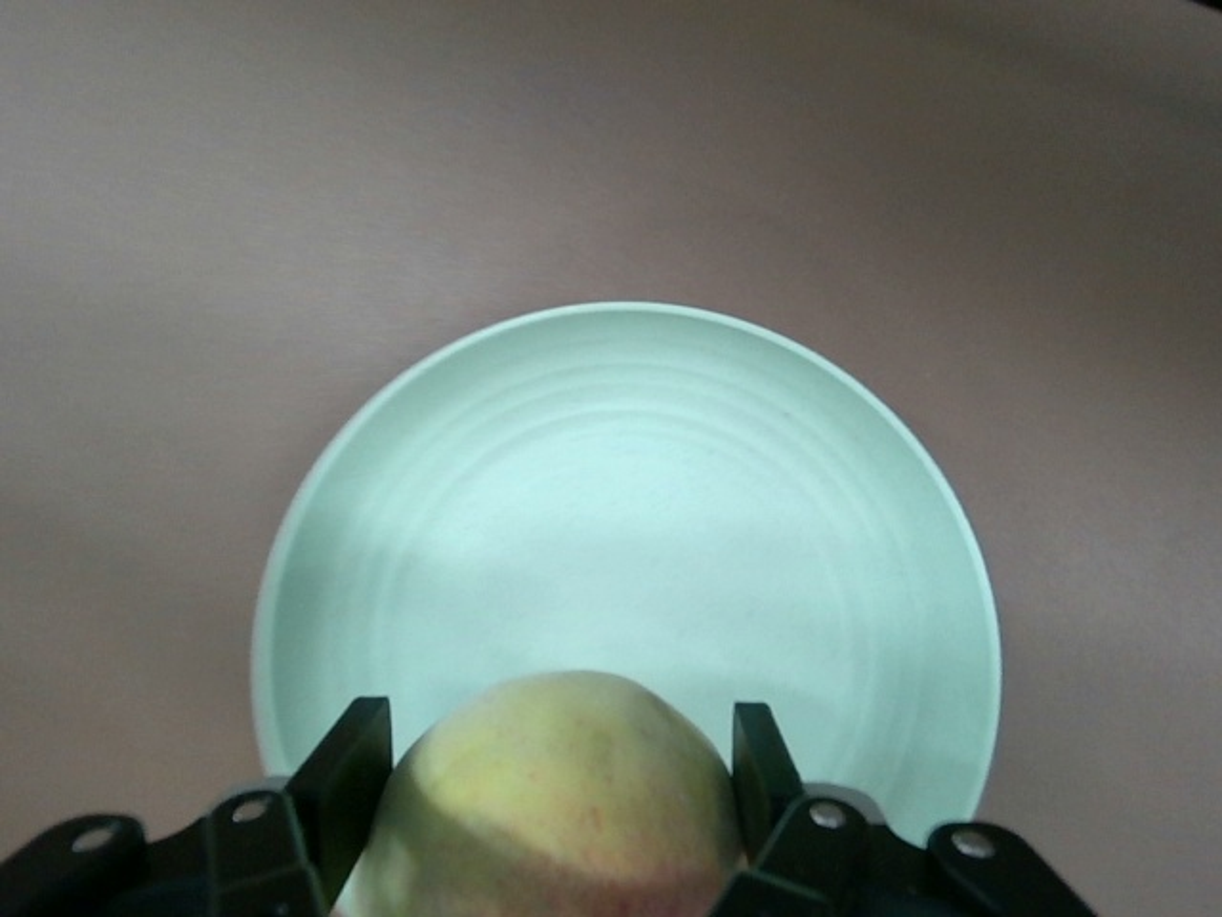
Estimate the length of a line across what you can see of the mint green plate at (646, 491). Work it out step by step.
Physical size ≈ 21.9 cm
Edges: (285, 519), (990, 593)
Size in pixels = √((990 - 285)² + (593 - 519)²) = 709 px
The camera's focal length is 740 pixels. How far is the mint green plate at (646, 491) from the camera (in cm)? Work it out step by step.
Depth = focal length · physical size / size in pixels = 740 · 21.9 / 709 = 22.9 cm
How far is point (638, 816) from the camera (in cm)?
12.1
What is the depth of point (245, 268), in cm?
25.7
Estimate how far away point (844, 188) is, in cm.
25.0
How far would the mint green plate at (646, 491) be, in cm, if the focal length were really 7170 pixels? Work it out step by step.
Depth = focal length · physical size / size in pixels = 7170 · 21.9 / 709 = 221.5 cm
